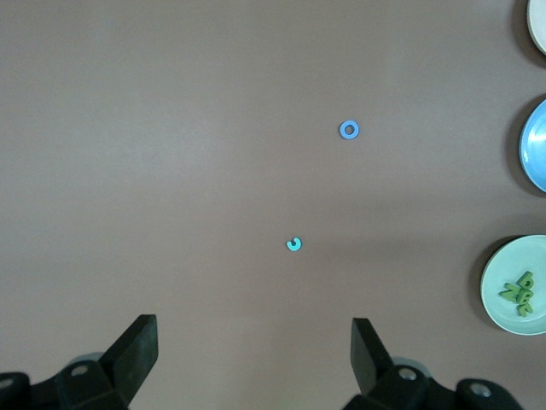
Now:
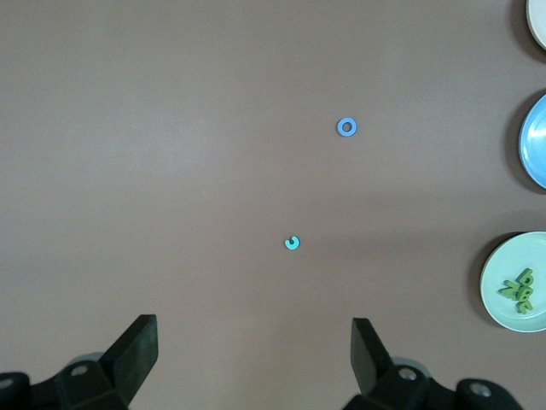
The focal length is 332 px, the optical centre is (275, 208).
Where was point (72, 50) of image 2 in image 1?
[79, 52]
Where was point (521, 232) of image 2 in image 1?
[522, 235]
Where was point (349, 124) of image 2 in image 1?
[351, 127]
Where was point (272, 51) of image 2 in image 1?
[276, 54]
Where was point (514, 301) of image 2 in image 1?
[515, 304]
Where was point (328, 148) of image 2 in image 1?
[330, 150]
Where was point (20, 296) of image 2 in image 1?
[23, 295]
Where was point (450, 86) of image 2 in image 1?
[452, 90]
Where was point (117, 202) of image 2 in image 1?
[120, 202]
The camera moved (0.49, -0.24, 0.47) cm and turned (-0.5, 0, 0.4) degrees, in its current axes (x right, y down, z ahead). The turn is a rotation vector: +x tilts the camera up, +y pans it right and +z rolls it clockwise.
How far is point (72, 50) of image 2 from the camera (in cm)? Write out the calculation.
Same point in image 1: (79, 52)
Lens distortion: small
With the camera's turn undone = (79, 52) rotated by (0.5, 0, -0.4) degrees = (77, 50)
Shift in x = 77 - 72 = 5 px, too small to triangulate
Depth by eye: about 57.4 cm
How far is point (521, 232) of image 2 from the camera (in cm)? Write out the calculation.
Same point in image 1: (522, 235)
Lens distortion: small
With the camera's turn undone = (522, 235) rotated by (0.5, 0, -0.4) degrees = (522, 230)
Shift in y = 230 - 232 = -2 px, too small to triangulate
Depth by eye: about 63.6 cm
